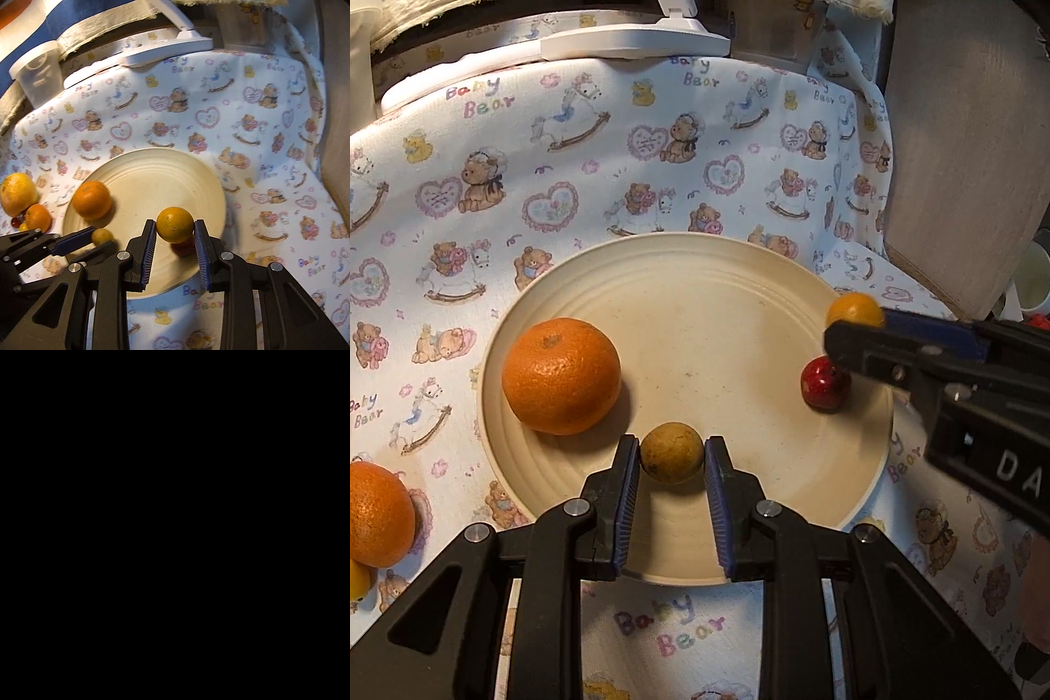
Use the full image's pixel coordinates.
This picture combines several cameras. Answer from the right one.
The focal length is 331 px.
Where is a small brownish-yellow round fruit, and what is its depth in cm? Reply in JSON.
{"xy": [672, 452], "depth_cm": 11.1}
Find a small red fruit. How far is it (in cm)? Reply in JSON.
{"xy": [822, 383], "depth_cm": 14.0}
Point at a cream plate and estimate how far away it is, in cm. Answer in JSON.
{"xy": [723, 300], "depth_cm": 19.2}
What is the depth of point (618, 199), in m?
0.197
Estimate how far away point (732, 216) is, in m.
0.241
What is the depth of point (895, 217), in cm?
26.7
